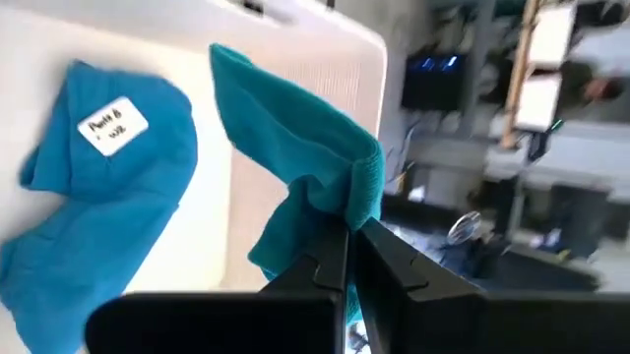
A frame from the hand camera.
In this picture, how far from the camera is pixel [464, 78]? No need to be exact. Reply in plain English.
Pixel [464, 78] is at a depth of 233 cm.
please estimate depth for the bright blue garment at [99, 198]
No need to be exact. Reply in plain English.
The bright blue garment at [99, 198] has a depth from the camera of 31 cm.
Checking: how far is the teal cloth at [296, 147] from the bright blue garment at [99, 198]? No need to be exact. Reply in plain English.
The bright blue garment at [99, 198] lies at a distance from the teal cloth at [296, 147] of about 28 cm.
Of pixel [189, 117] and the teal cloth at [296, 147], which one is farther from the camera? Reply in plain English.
Of the pair the teal cloth at [296, 147] and pixel [189, 117], the one farther out is pixel [189, 117].
